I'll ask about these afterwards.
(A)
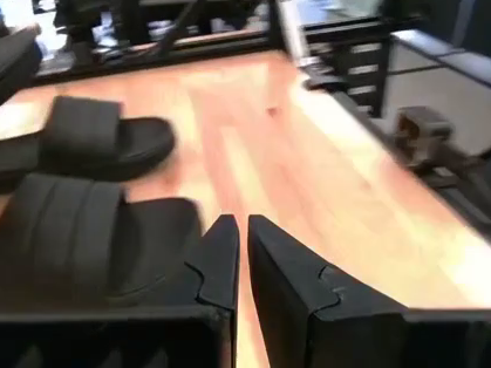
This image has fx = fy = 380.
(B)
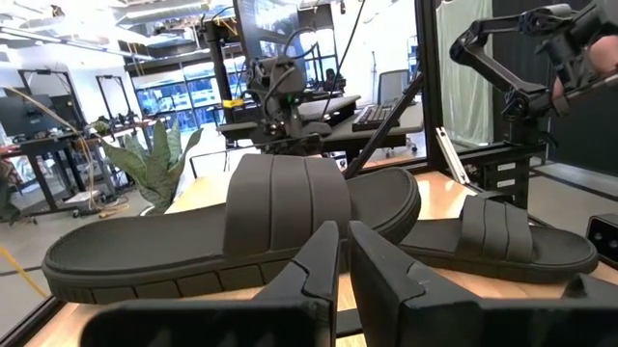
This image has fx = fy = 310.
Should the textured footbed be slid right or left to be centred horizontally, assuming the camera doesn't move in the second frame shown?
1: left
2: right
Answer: 1
